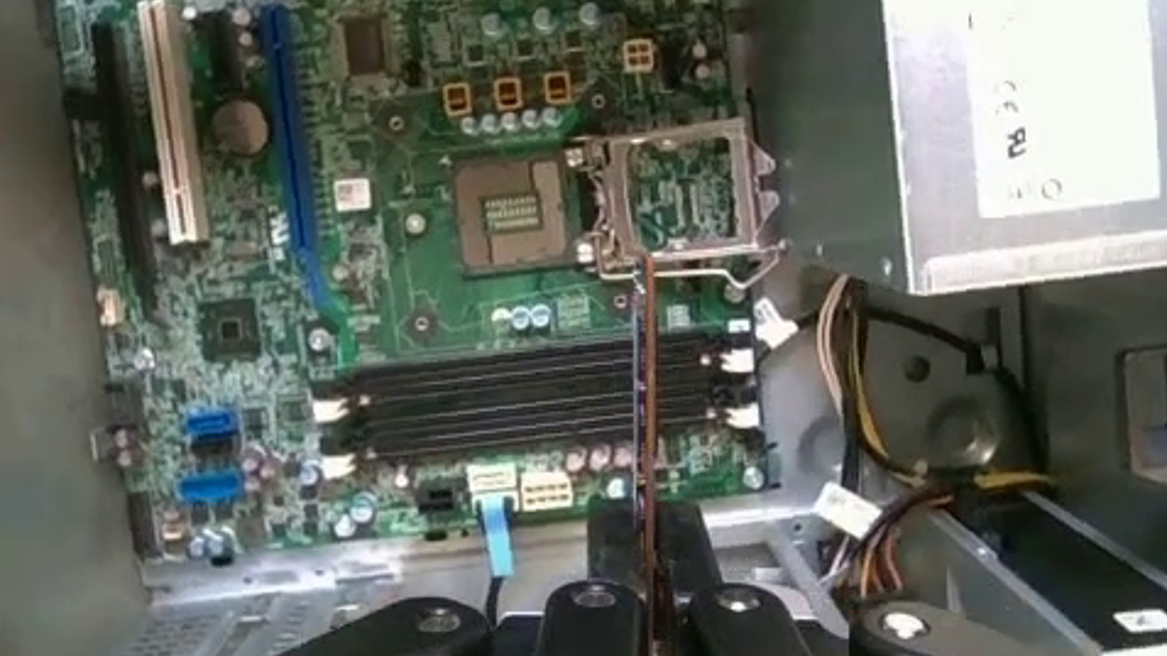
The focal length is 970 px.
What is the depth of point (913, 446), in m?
0.385
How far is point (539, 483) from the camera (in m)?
0.361
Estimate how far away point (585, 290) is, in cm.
36.6
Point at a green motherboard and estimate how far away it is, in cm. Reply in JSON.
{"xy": [355, 197], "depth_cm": 36.0}
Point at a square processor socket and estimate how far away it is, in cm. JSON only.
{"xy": [512, 219], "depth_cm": 36.2}
